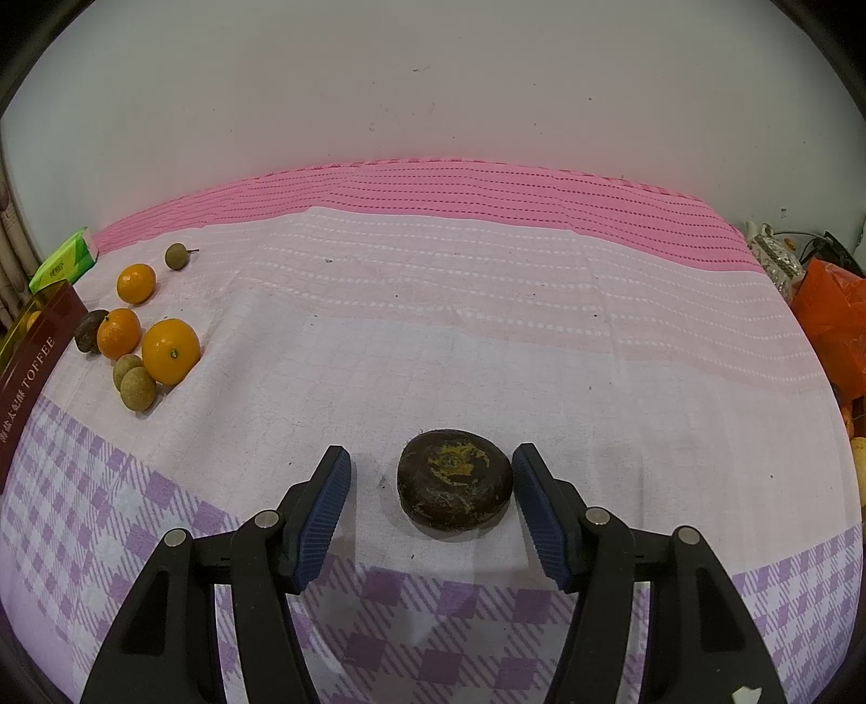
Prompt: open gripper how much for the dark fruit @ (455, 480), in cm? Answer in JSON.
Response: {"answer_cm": 3.6}

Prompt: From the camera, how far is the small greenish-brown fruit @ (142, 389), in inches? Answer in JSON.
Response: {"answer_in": 5.1}

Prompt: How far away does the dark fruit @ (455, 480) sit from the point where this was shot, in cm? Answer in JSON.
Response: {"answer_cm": 9.5}

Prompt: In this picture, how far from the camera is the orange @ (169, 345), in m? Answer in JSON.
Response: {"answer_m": 0.129}

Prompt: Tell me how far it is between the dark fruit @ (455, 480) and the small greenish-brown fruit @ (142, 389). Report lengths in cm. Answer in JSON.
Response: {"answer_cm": 16.6}

